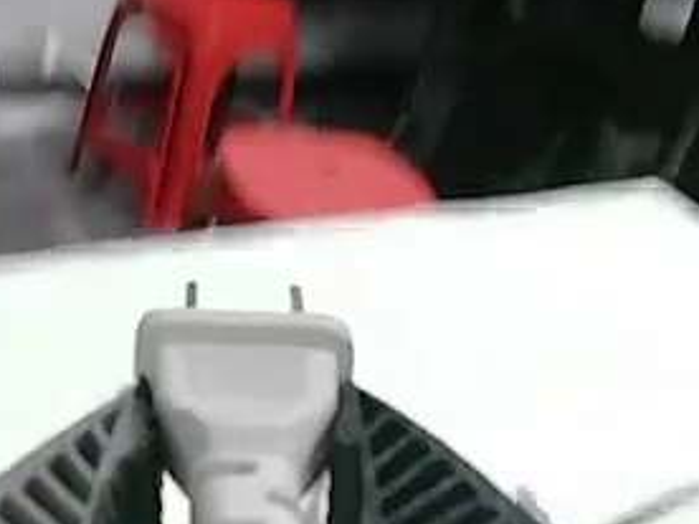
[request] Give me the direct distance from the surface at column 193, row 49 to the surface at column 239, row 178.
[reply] Looks like 61.4 centimeters.
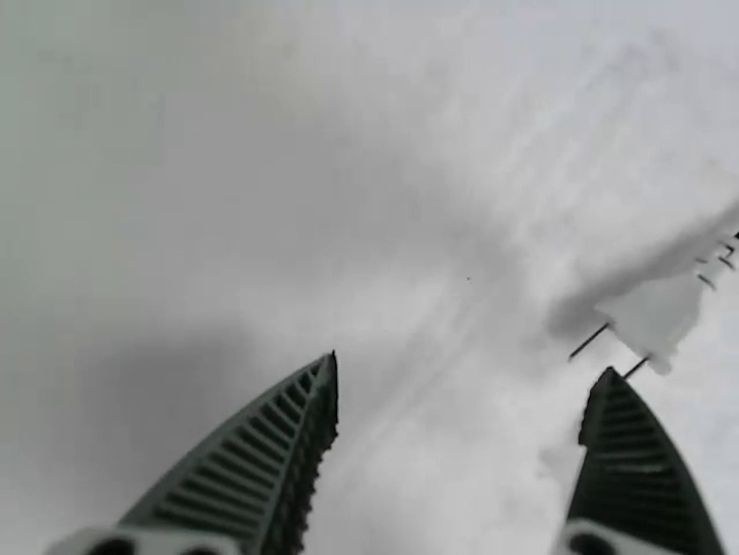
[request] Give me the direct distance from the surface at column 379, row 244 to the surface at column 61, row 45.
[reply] Looks like 10.1 centimeters.
